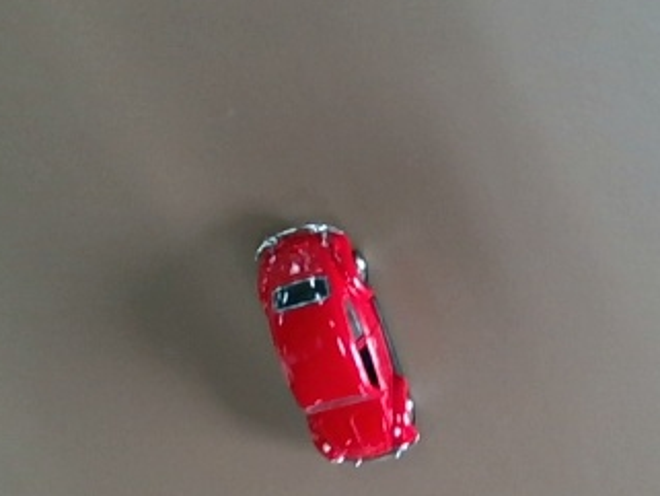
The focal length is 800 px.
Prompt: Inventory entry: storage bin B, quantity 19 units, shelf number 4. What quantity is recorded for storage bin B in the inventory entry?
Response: The recorded quantity for storage bin B is 19 units.

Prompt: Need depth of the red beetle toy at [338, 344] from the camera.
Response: around 31 centimeters

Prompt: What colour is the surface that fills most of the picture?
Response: Greyish brown

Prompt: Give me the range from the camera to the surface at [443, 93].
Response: around 33 centimeters

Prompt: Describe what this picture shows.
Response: A small red toy car with silver bumpers is seen from above on a plain greyish-brown surface.

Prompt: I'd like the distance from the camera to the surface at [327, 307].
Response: around 31 centimeters

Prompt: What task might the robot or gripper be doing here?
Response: Possibly approaching a toy car to pick it up

